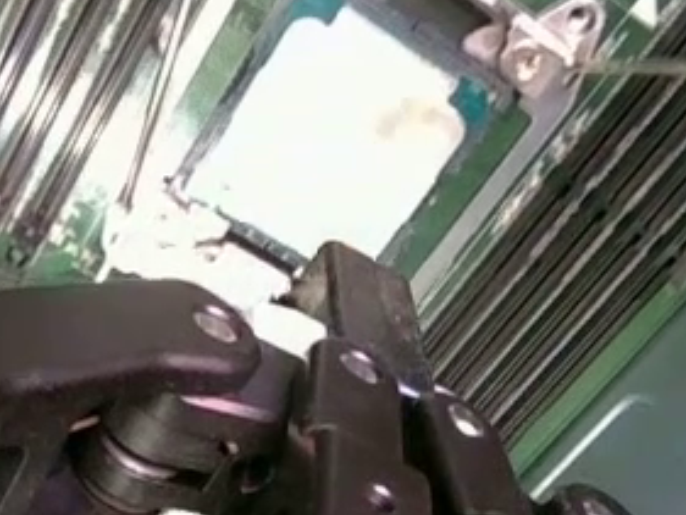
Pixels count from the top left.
Depth-wise, point [269, 474] or the cpu at [347, 123]: which comes first?
a) the cpu at [347, 123] b) point [269, 474]
=> b
The cpu at [347, 123] from point [440, 213], distance?
a) 32 mm b) 48 mm
=> a
Kindly provide the distance between point [269, 474] and point [428, 286].
a) 83 mm b) 121 mm
=> b
Please report the distance between the lens and point [440, 213].
a) 1789 mm b) 221 mm c) 890 mm d) 443 mm
=> b
Say the depth of point [538, 10].
a) 205 mm b) 444 mm c) 964 mm
=> a
distance from point [357, 157] to point [530, 247]?
a) 173 mm b) 47 mm c) 90 mm
=> b
